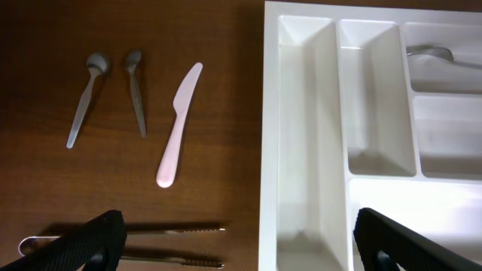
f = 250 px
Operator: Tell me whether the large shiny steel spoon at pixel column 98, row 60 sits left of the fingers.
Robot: Yes.
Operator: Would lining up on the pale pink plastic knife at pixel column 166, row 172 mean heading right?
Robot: No.
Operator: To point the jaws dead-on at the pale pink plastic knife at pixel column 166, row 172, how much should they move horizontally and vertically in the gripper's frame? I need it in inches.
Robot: Left: 3.6 inches / down: 4.0 inches.
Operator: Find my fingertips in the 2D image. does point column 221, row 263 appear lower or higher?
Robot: Lower.
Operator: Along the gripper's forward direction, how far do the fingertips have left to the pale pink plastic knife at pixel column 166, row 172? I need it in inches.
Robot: Roughly 7.1 inches.
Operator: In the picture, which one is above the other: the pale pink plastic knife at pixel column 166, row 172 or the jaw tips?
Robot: The pale pink plastic knife at pixel column 166, row 172.
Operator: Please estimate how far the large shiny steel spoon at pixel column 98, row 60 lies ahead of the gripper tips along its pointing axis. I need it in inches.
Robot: 10.7 inches.
